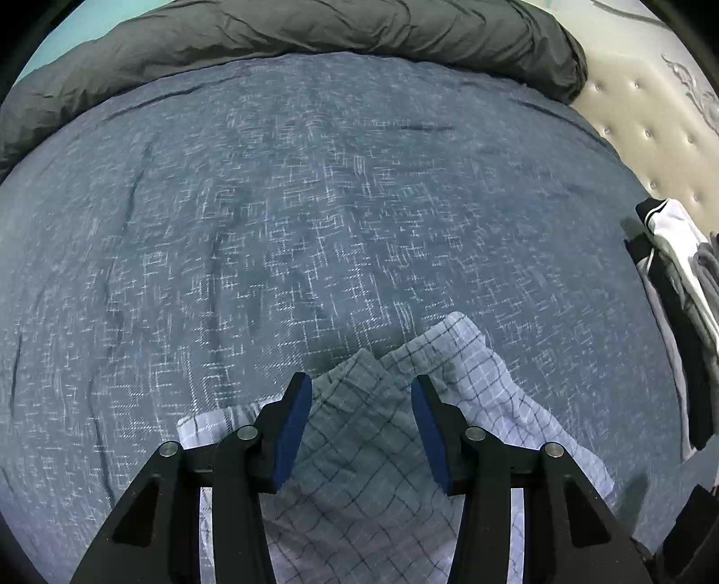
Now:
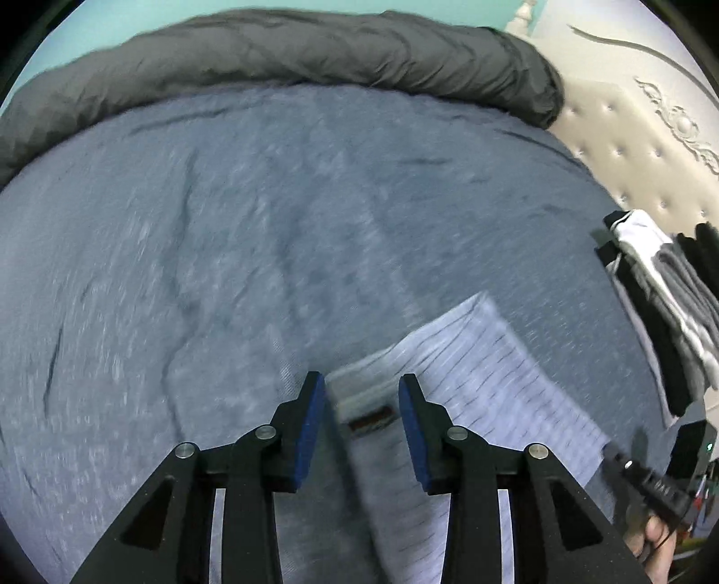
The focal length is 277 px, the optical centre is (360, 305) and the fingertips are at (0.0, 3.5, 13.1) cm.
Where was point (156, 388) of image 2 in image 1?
[85, 405]
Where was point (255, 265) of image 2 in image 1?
[183, 262]
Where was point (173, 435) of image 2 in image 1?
[99, 456]
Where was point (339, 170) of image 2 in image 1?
[307, 140]
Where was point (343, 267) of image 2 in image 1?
[288, 261]
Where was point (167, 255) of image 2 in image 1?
[106, 255]
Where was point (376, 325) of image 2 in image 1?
[318, 344]
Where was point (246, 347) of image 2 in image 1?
[162, 366]
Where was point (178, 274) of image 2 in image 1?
[111, 276]
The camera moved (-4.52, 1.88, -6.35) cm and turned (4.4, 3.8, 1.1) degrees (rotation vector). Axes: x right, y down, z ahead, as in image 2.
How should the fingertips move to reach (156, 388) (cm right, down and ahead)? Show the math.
In image 1: (85, 405)
Lens distortion: too large to triangulate
Estimated depth ≈ 15.1 cm
Right of the camera ≈ -14.6 cm
Down from the camera ≈ 6.0 cm
Offset = (right, down, depth) − fingertips = (-14.6, 6.0, 15.1) − (0.0, 3.5, 13.1) = (-14.6, 2.5, 2.0) cm
Is that point where the fingertips would close? no
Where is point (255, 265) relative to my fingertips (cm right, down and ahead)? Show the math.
In image 1: (183, 262)
Lens distortion: too large to triangulate
Estimated depth ≈ 21.9 cm
Right of the camera ≈ -8.8 cm
Down from the camera ≈ -3.3 cm
Offset = (right, down, depth) − fingertips = (-8.8, -3.3, 21.9) − (0.0, 3.5, 13.1) = (-8.8, -6.8, 8.8) cm
Is that point where the fingertips would close? no
